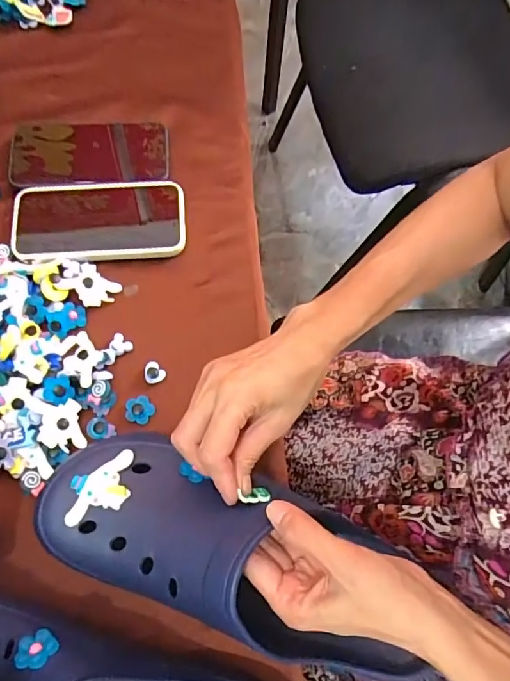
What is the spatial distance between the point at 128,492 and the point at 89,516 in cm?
3.2

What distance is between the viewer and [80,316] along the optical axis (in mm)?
441

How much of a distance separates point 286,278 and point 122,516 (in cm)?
100.6

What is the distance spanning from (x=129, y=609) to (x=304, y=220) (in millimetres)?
1134

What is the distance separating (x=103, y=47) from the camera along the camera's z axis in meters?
0.598

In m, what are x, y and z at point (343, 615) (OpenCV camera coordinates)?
(0.049, 0.158, 0.253)

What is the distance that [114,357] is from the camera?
0.424 meters

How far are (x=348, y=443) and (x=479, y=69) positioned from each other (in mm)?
801

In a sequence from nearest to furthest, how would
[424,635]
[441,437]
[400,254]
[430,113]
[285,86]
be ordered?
[424,635] → [400,254] → [441,437] → [430,113] → [285,86]

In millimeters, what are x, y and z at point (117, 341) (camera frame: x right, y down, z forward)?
(-128, 6, 428)

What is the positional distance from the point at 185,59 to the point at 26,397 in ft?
1.466

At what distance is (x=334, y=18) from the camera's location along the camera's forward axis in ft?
3.480

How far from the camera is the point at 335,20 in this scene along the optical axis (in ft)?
3.496

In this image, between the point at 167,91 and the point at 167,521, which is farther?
the point at 167,91

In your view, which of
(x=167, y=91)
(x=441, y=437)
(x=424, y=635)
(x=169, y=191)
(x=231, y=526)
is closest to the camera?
(x=424, y=635)

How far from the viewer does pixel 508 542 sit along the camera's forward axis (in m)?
0.293

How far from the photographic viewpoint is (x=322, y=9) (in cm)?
104.6

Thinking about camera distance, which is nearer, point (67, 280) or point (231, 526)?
point (231, 526)

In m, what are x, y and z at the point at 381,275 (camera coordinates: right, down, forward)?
(0.092, -0.043, 0.371)

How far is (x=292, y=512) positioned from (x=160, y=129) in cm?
45.2

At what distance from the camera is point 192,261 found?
1.586 ft

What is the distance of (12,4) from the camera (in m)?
0.609

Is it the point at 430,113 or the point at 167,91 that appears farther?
the point at 430,113
